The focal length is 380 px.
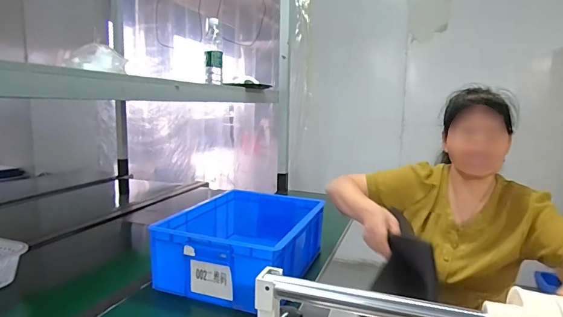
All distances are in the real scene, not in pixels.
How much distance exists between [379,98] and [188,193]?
1.53m

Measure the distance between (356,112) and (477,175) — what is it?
197.3cm

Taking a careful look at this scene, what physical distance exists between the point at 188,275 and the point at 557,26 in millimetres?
2628

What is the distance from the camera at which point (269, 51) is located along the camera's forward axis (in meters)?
2.73

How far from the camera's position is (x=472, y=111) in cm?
96.0

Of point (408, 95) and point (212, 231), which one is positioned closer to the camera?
point (212, 231)

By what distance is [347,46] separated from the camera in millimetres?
2695

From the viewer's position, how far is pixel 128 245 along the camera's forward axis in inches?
95.83

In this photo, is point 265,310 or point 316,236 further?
point 316,236

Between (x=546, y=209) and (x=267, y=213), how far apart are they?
29.23 inches

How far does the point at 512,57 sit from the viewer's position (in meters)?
2.44

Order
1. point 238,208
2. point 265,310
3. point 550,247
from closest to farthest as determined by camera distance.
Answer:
point 265,310 < point 550,247 < point 238,208

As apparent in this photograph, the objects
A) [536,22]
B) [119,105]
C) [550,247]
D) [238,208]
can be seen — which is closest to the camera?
[550,247]

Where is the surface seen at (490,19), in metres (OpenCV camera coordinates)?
(1.305, -0.868, 2.358)

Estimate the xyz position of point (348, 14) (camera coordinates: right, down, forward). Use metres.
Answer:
(0.454, -0.971, 2.549)

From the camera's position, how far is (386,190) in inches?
43.11

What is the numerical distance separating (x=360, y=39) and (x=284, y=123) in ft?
3.91

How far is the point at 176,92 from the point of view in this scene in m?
1.02

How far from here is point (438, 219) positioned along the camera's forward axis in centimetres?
104.3

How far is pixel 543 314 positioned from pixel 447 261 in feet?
2.32

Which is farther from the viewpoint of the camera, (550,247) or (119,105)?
(119,105)

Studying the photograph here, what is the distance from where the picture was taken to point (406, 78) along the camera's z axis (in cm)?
262.8

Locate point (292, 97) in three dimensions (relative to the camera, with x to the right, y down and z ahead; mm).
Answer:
(85, -463, 2885)
